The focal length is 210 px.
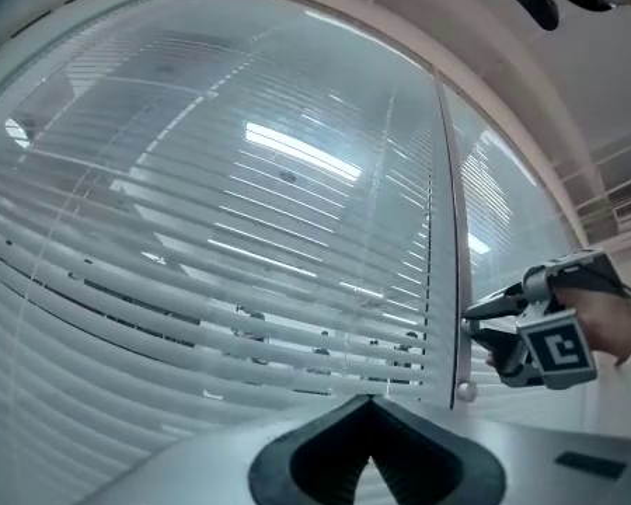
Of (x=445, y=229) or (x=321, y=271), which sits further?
(x=445, y=229)

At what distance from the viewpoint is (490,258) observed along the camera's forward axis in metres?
0.377

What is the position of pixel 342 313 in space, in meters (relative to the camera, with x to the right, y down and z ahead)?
(0.031, 0.071, 0.238)

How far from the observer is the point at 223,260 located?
0.232 m

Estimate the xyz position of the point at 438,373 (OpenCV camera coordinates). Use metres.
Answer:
(0.166, 0.168, 0.230)

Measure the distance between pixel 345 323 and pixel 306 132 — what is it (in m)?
0.299

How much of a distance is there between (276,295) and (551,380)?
280mm

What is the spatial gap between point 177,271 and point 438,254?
360mm

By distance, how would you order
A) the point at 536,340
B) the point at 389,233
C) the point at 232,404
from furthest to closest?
1. the point at 389,233
2. the point at 232,404
3. the point at 536,340

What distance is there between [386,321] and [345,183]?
0.688 feet

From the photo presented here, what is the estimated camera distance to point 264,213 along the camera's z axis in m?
0.262

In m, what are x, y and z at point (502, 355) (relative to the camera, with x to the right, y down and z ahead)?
(0.221, 0.120, 0.170)

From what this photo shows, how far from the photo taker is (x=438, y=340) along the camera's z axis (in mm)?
251

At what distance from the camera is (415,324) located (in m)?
0.256

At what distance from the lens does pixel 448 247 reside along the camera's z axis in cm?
32.1

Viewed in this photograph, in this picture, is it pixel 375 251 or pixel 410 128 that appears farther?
pixel 410 128

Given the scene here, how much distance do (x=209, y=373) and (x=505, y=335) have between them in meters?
0.348

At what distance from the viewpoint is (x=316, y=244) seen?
26.4 centimetres

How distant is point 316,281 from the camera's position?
246 millimetres

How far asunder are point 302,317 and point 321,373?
6.5 centimetres

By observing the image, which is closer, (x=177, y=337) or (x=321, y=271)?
(x=177, y=337)

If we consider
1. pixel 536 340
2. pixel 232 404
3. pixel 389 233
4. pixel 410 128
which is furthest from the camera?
pixel 410 128

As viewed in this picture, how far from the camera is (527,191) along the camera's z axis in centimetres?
68.5
